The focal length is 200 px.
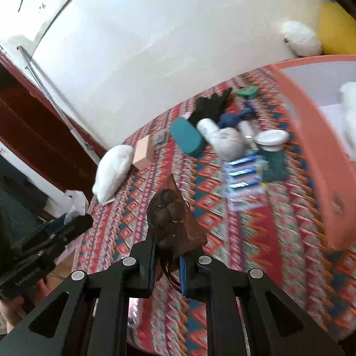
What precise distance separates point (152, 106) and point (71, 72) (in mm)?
507

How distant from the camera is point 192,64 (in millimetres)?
624

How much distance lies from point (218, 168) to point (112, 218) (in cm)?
32.2

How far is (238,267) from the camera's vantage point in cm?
20.6

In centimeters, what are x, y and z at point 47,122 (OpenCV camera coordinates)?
(-111.6, -51.1, 111.9)

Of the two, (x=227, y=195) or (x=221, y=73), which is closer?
(x=227, y=195)

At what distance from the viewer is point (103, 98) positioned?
0.783 meters

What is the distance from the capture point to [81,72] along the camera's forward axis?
66.8cm

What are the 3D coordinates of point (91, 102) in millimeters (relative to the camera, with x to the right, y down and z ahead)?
(-473, -430, 810)

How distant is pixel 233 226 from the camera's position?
25.1 centimetres

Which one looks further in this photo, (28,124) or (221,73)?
(28,124)

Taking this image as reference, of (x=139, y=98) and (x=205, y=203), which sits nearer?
(x=205, y=203)

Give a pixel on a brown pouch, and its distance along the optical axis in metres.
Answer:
(172, 219), 0.081 metres

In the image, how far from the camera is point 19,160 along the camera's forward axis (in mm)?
1195

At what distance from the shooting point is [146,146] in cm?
51.1

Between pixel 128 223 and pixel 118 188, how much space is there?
0.177 meters

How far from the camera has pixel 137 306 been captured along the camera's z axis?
24.1 centimetres

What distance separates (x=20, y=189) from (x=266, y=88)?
2363 mm
